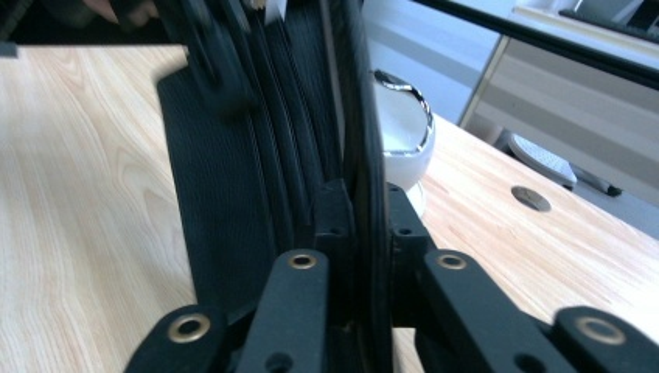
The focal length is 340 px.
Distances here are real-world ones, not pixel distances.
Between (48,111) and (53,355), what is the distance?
27.6cm

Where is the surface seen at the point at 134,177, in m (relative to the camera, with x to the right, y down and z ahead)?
(-0.170, -0.008, 0.295)

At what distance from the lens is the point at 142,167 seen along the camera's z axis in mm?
308

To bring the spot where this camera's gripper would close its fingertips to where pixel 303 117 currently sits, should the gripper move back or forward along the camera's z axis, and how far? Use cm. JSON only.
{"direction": "forward", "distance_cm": 5.4}

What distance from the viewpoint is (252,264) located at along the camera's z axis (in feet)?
0.529

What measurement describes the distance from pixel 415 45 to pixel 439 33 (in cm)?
11.6

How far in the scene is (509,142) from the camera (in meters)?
1.731

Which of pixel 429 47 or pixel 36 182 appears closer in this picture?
pixel 36 182

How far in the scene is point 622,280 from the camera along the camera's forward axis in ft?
1.076

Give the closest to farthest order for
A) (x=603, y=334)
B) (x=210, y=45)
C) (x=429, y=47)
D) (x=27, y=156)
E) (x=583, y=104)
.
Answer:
(x=603, y=334) < (x=210, y=45) < (x=27, y=156) < (x=583, y=104) < (x=429, y=47)

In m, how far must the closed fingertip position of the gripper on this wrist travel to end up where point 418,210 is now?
0.238

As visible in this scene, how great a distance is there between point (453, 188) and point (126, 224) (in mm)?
332

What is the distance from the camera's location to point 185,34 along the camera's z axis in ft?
0.502

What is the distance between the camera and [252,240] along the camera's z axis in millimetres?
162

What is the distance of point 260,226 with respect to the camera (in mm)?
163

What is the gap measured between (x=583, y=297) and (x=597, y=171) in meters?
1.128

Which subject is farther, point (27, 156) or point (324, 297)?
point (27, 156)

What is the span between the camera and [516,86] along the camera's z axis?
1.257 metres

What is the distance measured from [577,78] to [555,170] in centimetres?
59.1

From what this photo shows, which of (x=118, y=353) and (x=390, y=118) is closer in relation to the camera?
(x=118, y=353)

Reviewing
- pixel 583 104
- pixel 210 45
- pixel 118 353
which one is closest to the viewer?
pixel 210 45

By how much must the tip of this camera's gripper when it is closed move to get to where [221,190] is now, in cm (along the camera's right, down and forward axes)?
(-6.1, -0.7, 5.2)

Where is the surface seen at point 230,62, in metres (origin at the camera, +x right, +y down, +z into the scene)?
(-0.045, -0.057, 0.155)

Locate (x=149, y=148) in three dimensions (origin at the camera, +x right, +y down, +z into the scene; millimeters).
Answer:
(-176, -39, 333)

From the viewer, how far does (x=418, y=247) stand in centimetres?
8.0

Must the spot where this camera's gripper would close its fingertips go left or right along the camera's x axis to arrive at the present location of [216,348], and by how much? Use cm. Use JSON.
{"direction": "left", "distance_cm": 2.7}

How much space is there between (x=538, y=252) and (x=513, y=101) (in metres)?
1.141
